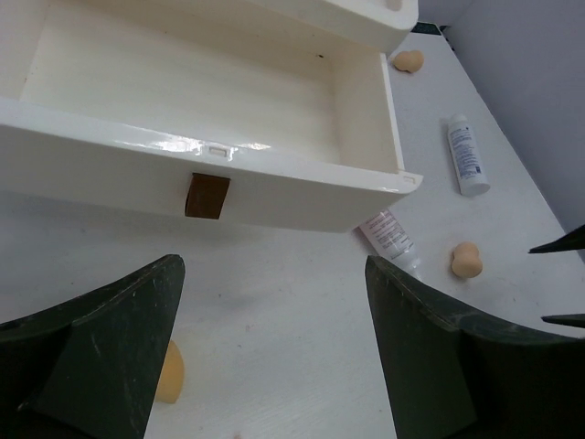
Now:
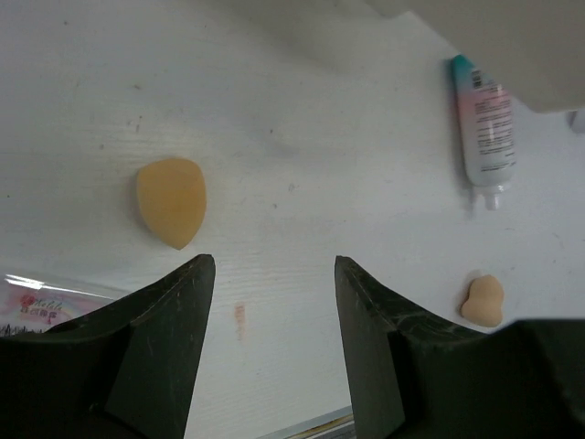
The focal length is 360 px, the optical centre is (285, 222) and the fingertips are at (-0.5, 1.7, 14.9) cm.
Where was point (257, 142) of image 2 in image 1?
[211, 306]
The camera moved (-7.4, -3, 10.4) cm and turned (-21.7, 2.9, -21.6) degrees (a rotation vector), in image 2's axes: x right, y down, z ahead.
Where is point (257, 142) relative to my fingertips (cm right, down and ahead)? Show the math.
Match in image 1: (211, 306)
Lens distortion: small
Corrected for the turn = (211, 306) rotated by (21.7, -2.9, 21.6) degrees = (192, 134)
Shift in x = 192 - 257 = -65 px
Pixels from centre = 192 - 285 = -93 px
Depth = (focal length · move right - pixels from centre · move ahead) / shift = (360 · (-7.4) - (-93) · 10.4) / (-65) = (-2664 - (-967.2)) / (-65) = -1696.8 / (-65) = 26.1 cm
Right of the camera = (x - centre x) · depth / focal length = (257 - 285) · 26.1 / 360 = -2.0 cm
Down from the camera = (y - centre y) · depth / focal length = (142 - 222) · 26.1 / 360 = -5.8 cm
Offset = (right, down, depth) - fingertips = (-2.0, -5.8, 26.1) - (-0.5, 1.7, 14.9) = (-1.5, -7.5, 11.2) cm
Between the fingers? no
